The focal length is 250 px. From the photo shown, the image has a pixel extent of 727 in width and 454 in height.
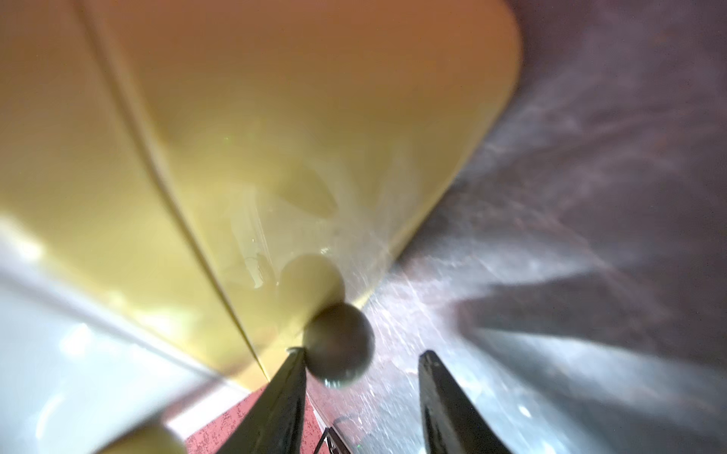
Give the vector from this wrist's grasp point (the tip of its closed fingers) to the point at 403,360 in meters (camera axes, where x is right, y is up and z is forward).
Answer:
(0.025, -0.023, 0.050)

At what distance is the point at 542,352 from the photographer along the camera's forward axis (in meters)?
0.071

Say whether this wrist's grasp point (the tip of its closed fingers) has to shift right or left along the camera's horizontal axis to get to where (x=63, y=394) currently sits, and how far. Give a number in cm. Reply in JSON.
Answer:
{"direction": "left", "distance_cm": 5.2}

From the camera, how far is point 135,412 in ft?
0.209

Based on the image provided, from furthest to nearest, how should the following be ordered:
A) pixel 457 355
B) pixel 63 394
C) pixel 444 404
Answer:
pixel 457 355
pixel 444 404
pixel 63 394

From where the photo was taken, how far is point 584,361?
0.205 ft

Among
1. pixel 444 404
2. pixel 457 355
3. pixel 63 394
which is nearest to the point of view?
pixel 63 394

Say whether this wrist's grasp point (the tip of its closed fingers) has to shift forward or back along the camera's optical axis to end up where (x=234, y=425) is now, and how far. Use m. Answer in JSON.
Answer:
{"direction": "forward", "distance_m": 0.524}

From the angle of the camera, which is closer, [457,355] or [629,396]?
[629,396]

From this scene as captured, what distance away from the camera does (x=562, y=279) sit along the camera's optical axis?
0.198 feet

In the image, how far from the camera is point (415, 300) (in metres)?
0.114

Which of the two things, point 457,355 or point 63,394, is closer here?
point 63,394

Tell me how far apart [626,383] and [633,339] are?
1.2 cm

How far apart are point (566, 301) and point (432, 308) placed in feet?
0.167

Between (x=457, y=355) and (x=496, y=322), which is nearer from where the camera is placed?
(x=496, y=322)

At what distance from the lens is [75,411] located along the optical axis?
0.161ft

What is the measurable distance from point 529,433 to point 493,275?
0.056 metres

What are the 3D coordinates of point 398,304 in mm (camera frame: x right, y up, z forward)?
(20, -39, 129)

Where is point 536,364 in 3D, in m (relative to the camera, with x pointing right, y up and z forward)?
(0.052, -0.039, 0.074)

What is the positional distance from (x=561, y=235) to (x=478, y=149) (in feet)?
0.087

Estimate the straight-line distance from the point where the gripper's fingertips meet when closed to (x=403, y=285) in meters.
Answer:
0.038

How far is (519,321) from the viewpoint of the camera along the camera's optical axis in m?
0.074

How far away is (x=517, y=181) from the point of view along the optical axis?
61mm

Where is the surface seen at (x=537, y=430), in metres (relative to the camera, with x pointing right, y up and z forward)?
(0.058, -0.063, 0.082)

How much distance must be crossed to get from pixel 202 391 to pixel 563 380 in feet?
0.362

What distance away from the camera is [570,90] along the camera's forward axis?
0.047 meters
